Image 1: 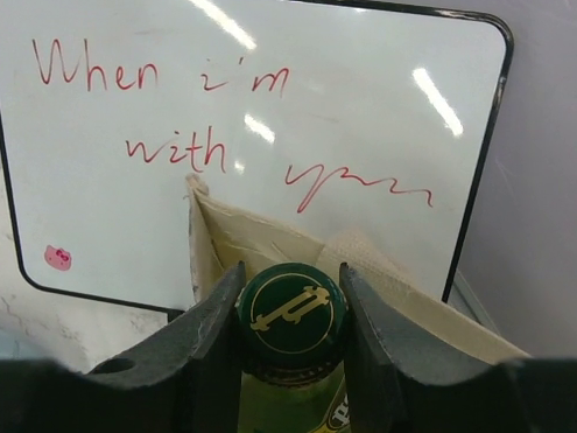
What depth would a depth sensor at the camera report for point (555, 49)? 0.296 m
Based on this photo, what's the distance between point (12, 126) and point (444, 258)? 0.397 m
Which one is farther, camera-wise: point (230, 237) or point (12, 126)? Point (12, 126)
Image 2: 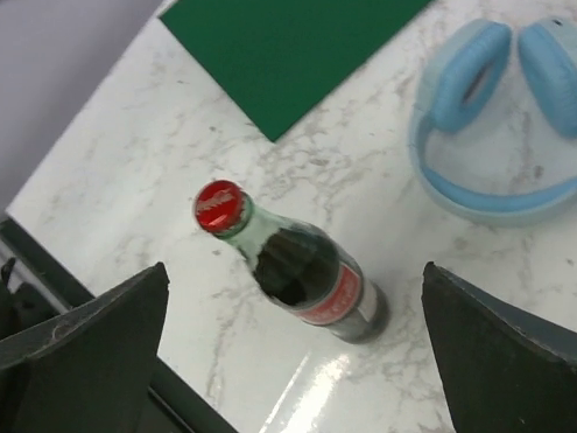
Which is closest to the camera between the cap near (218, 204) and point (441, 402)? The cap near (218, 204)
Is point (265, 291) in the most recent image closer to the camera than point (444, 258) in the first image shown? Yes
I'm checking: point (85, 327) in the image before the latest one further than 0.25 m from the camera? Yes
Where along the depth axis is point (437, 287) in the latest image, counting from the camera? 0.134 m
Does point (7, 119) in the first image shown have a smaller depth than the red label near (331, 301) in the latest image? No
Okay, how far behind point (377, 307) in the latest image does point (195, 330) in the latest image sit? 0.115 m
